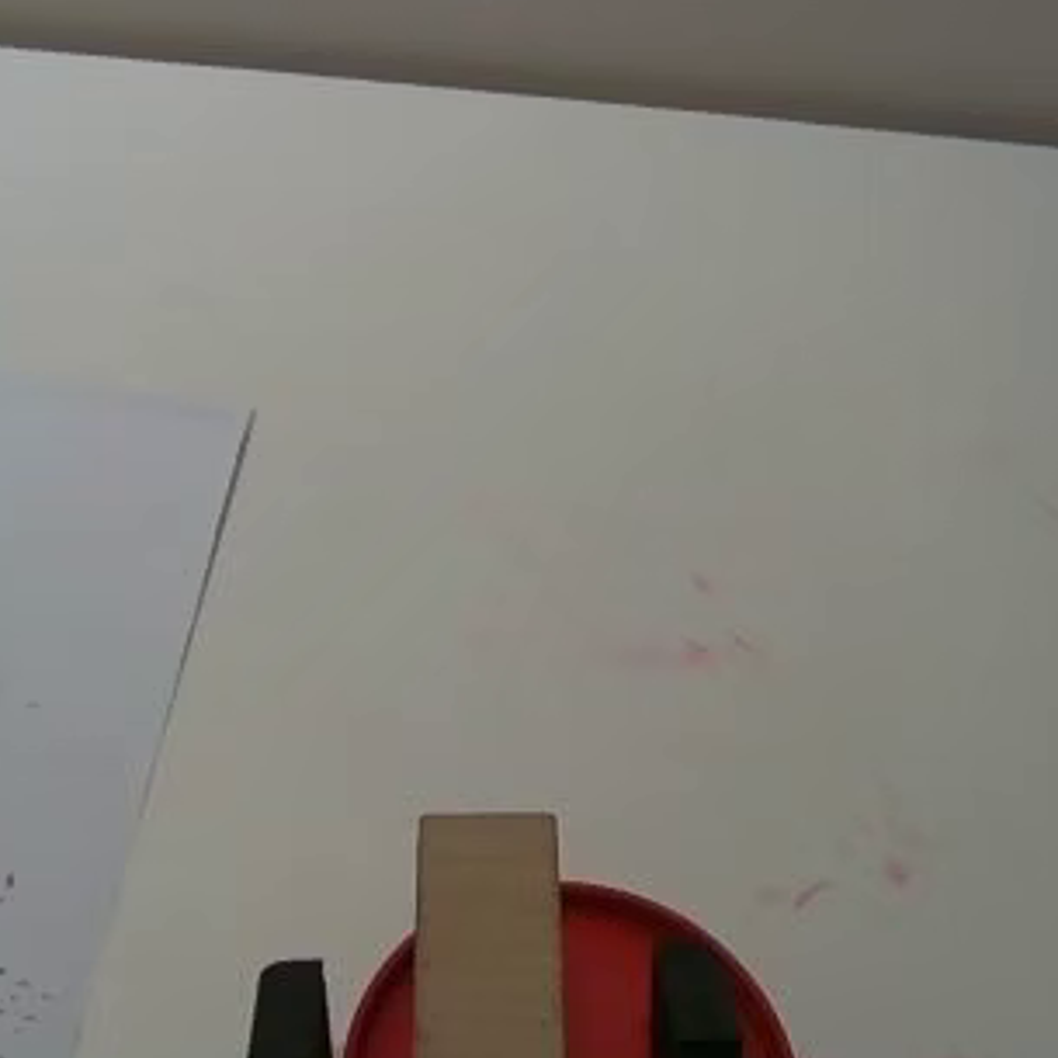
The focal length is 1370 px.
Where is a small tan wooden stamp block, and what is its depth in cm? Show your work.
Location: (490, 1018)
Opposite edges: (414, 1025), (563, 1025)
Size in pixels = 563 - 414 = 149 px
True size ≈ 1.7 cm
Depth = focal length × true size / size in pixels = 1370 × 1.7 / 149 = 15.6 cm
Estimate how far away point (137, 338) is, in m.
0.286
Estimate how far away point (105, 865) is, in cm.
22.6
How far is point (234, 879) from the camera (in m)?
0.226
